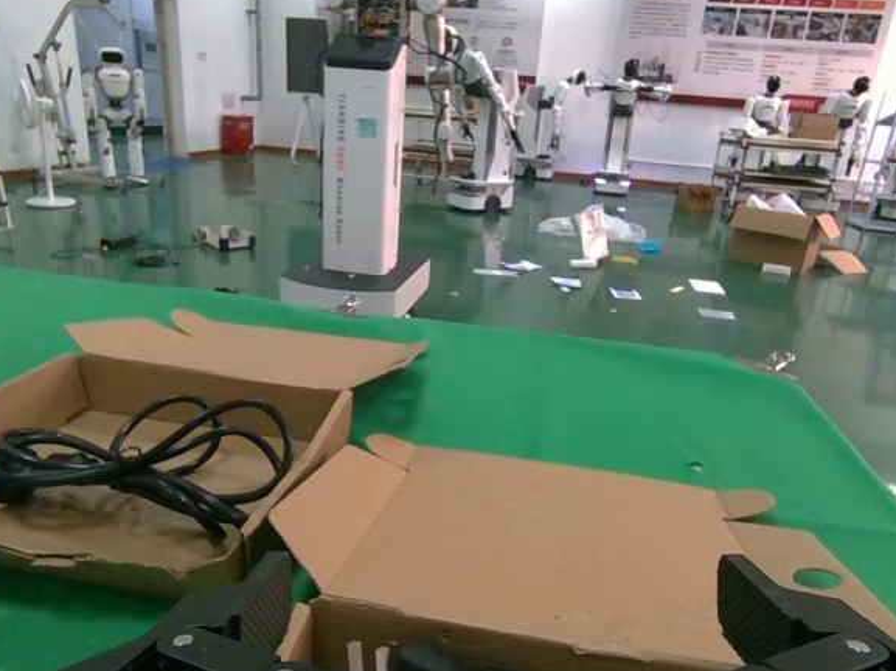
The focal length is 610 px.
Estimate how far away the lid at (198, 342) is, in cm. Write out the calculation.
Physical size ≈ 31.3 cm
Edge pixels: (69, 325), (398, 369)
Size in pixels = √((398 − 69)² + (369 − 325)²) = 332 px
Depth = focal length × physical size / size in pixels = 610 × 31.3 / 332 = 57.5 cm
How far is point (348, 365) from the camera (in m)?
0.585
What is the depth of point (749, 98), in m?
6.296
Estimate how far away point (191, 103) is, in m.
6.339
